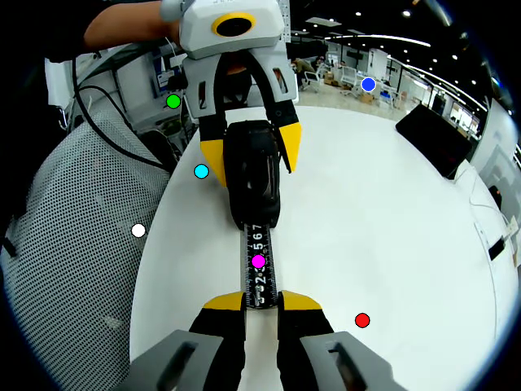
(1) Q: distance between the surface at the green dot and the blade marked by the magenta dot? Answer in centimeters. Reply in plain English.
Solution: Approximately 138.8 centimeters.
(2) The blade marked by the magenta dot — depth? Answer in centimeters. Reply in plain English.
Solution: 13.5 centimeters from the camera.
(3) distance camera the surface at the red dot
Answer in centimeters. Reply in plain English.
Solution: 10.6 centimeters.
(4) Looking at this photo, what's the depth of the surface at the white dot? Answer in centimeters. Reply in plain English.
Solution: Roughly 17.9 centimeters.
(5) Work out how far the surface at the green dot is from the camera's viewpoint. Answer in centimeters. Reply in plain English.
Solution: 100.8 centimeters.
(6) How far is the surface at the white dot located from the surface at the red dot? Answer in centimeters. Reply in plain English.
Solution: Around 26.6 centimeters, point to point.
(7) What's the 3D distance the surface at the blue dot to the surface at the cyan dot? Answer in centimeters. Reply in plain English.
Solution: 445.3 centimeters or so.
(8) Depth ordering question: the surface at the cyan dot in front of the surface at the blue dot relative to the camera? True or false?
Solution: true
